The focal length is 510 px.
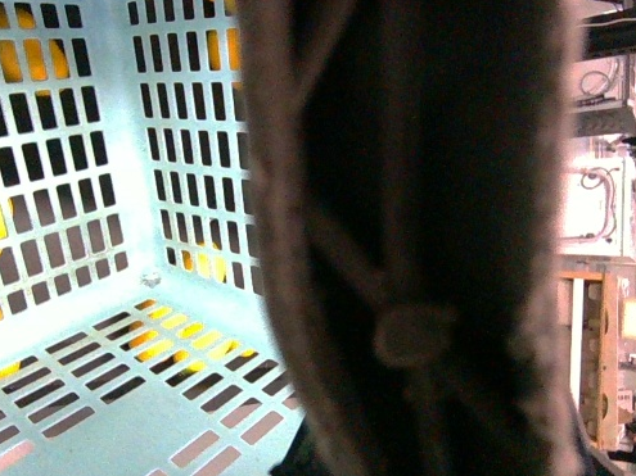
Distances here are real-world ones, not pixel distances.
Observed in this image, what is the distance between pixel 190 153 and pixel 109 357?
12.6 cm

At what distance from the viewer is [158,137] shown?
307mm

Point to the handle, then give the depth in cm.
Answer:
(416, 240), 6.5 cm

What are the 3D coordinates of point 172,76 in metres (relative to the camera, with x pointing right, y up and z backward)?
(-0.080, 0.089, -0.283)

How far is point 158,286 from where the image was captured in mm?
350

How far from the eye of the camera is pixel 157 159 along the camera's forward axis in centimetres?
32.0

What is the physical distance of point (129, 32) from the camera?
0.957 ft

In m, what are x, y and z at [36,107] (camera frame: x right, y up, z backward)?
(-0.151, 0.071, -0.276)

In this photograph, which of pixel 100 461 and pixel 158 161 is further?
pixel 158 161

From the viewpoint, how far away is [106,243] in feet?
1.08

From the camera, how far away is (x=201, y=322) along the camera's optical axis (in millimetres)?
321

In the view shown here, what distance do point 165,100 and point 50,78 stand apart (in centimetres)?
6.0

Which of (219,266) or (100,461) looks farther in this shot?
(219,266)

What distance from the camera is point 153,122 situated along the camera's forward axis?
30.4cm

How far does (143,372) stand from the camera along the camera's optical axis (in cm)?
28.0

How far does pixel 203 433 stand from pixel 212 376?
40 mm

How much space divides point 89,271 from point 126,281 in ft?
0.09
